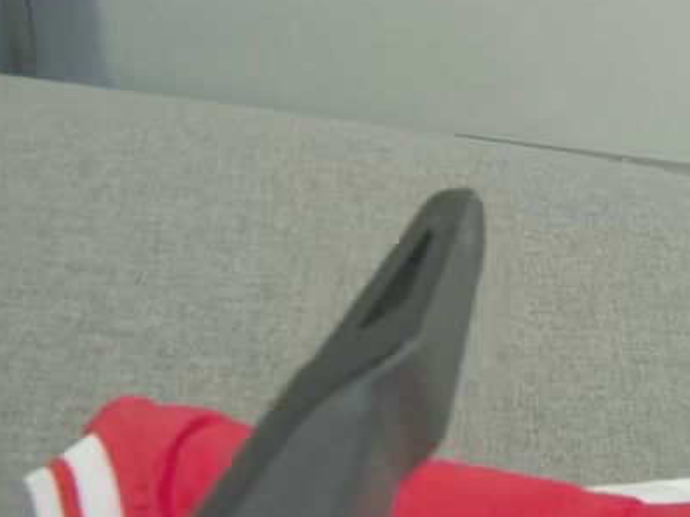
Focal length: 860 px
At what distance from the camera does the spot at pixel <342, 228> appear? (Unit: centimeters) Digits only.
32.7
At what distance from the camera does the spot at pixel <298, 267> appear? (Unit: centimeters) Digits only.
31.1
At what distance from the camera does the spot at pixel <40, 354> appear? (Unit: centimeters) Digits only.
28.1
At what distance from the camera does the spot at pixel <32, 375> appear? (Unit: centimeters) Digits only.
27.7
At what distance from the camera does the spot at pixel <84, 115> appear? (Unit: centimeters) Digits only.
35.0
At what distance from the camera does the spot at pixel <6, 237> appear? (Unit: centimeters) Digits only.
30.5
